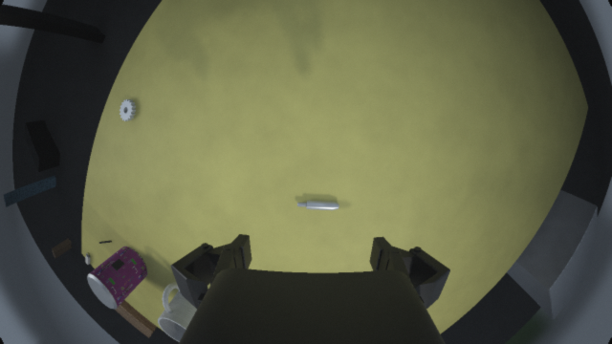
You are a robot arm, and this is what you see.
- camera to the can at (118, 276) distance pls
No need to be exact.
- Roughly 229mm.
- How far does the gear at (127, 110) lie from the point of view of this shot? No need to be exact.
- It's 231mm away.
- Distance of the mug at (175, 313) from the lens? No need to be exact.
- The depth is 240mm.
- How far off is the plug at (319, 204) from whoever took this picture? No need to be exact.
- About 248mm from the camera.
